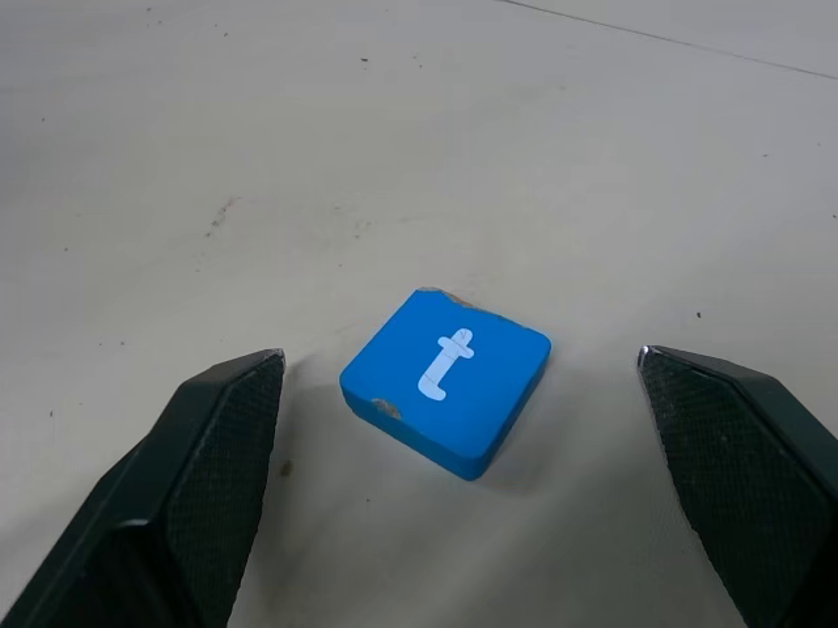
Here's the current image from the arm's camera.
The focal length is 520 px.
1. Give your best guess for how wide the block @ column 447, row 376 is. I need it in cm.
Best guess: 3.2 centimeters.
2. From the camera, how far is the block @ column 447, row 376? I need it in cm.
The depth is 9.9 centimeters.
